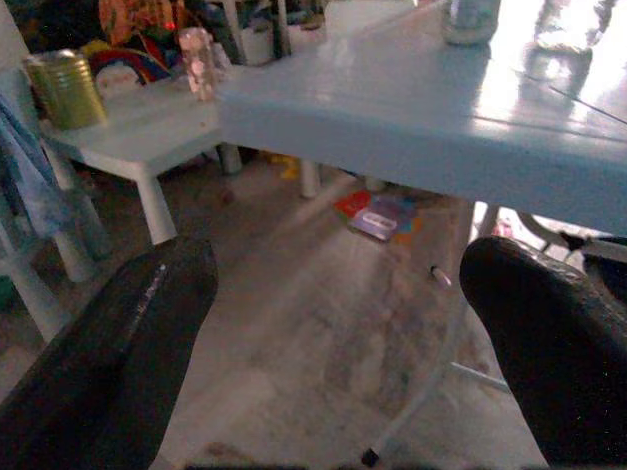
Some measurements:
Is the point at (453, 40) more than 30 in from where the picture was taken?
a) No b) Yes
a
Is the point at (536, 48) more than 9 in from where the picture was taken?
a) Yes b) No
a
Is the point at (551, 120) more than 22 in from where the picture was taken?
a) Yes b) No
b
Is the point at (293, 389) more than 18 in from where the picture was taken?
a) No b) Yes
b
Is the point at (246, 400) more than 60 in from where the picture was taken?
a) Yes b) No
b
